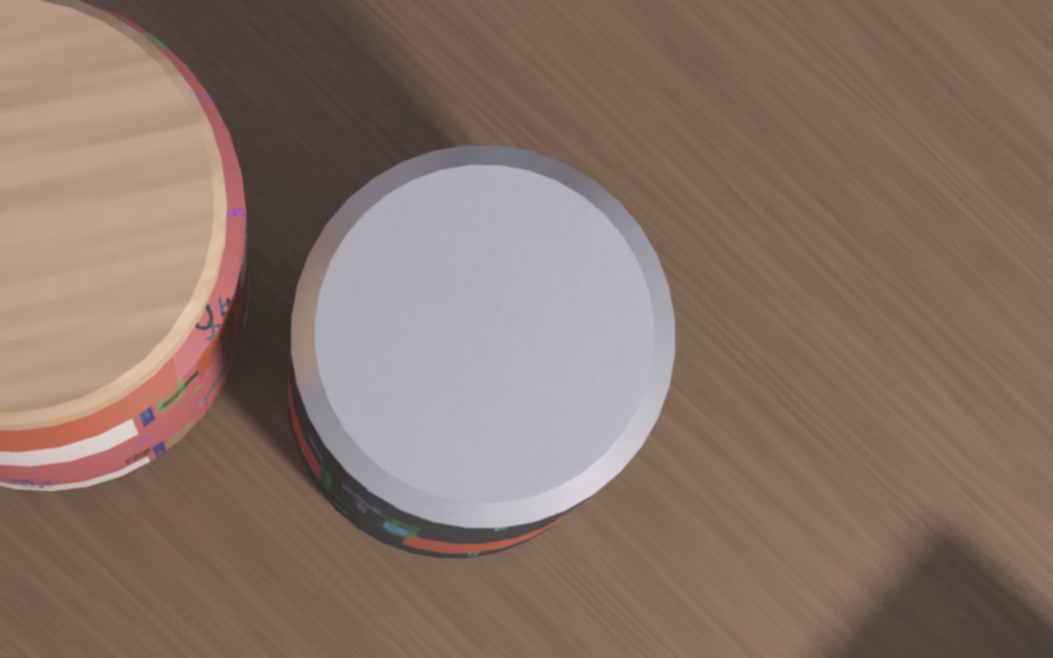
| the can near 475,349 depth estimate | 680 millimeters. |
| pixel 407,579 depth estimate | 797 millimeters. |
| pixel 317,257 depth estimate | 682 millimeters. |
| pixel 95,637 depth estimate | 792 millimeters. |
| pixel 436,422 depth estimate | 678 millimeters. |
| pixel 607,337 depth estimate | 682 millimeters. |
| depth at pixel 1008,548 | 806 millimeters. |
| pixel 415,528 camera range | 714 millimeters. |
